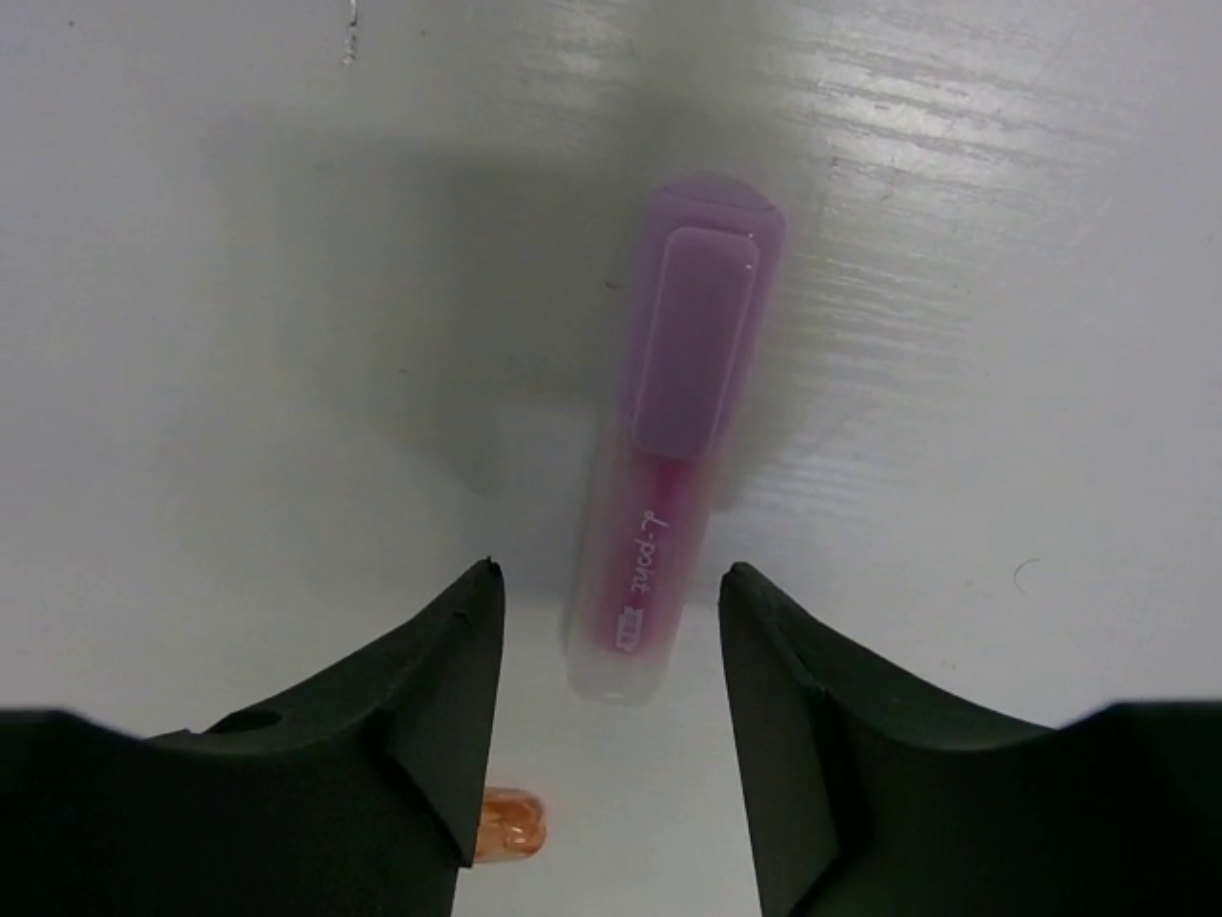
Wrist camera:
1. Determine the physical width of the lilac highlighter located at (x=715, y=234). (in mm)
approximately 23 mm
2. What's the depth of the lilac highlighter located at (x=715, y=234) in this frame (mm)?
approximately 122 mm
